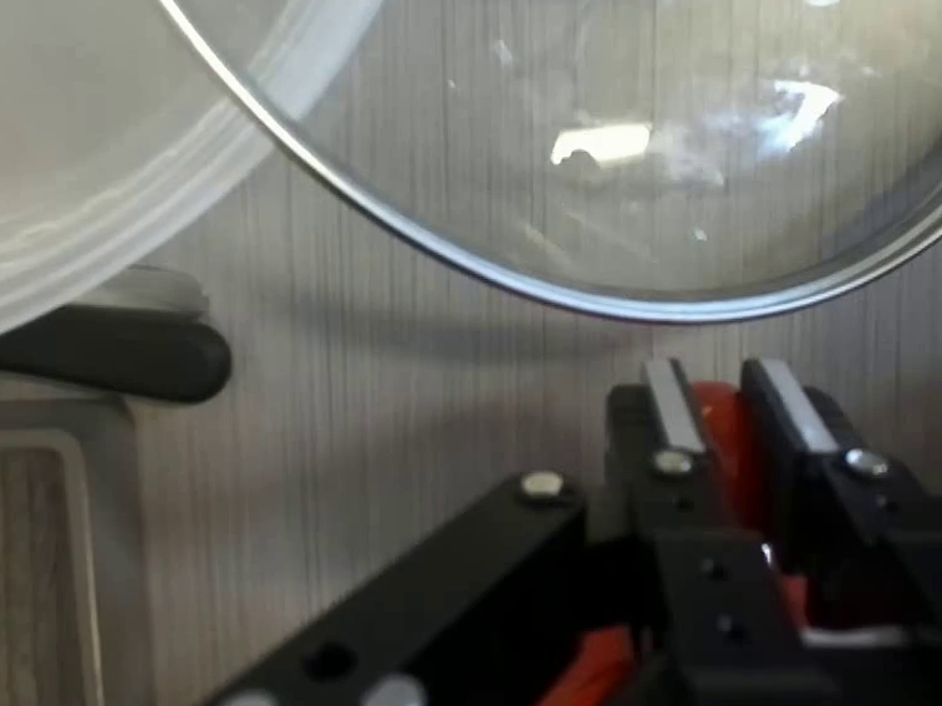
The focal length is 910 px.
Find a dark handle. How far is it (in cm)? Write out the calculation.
Position in the image: (148, 355)
Edge pixels: (83, 386), (97, 308)
Size in pixels = √((97 - 83)² + (386 - 308)²) = 79 px
True size ≈ 1.9 cm
Depth = focal length · true size / size in pixels = 910 · 1.9 / 79 = 21.9 cm
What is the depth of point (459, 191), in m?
0.23
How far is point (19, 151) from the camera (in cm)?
22.5
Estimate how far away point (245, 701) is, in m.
0.08
